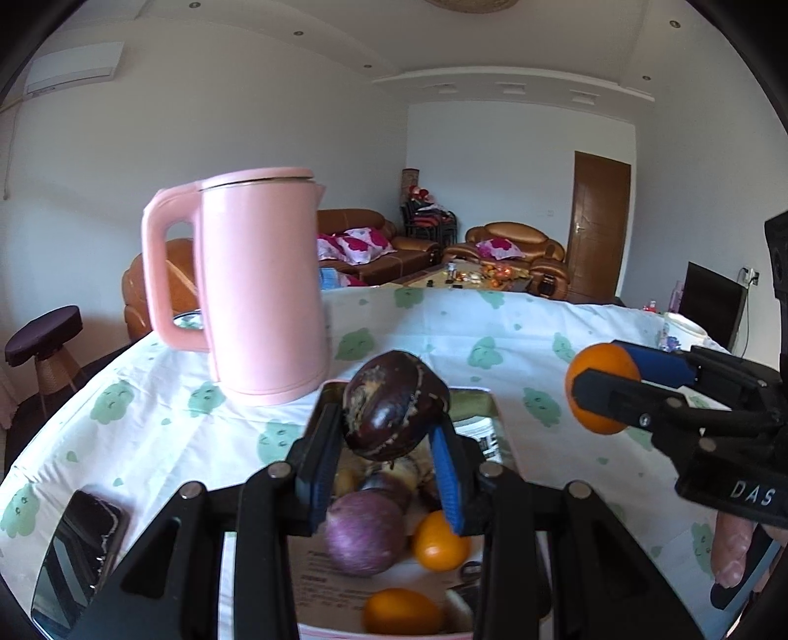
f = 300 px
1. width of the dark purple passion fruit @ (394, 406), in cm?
4.1 centimetres
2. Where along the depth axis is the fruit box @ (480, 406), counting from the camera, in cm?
25.3 centimetres
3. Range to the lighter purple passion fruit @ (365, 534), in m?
0.128 metres
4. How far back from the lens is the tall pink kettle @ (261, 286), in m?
0.251 metres
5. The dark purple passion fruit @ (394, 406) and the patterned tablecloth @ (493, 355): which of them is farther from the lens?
the patterned tablecloth
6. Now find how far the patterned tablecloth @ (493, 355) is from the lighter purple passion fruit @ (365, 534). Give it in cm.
32.1 centimetres
